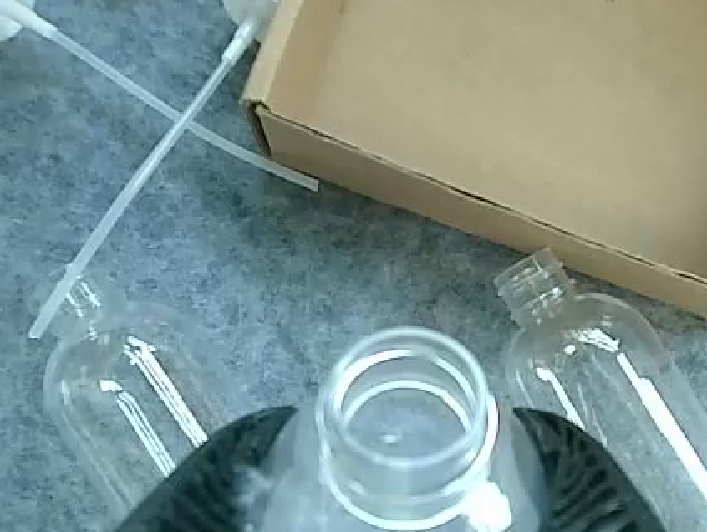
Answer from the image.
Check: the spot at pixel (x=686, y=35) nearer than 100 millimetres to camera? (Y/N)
N.

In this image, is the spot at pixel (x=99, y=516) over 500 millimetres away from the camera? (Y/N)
N.

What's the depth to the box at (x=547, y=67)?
Approximately 232 millimetres.

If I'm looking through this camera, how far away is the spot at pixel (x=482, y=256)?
Approximately 223 millimetres.

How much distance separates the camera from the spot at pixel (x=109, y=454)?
Approximately 215 millimetres.

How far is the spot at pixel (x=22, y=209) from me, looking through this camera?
Approximately 228 millimetres.

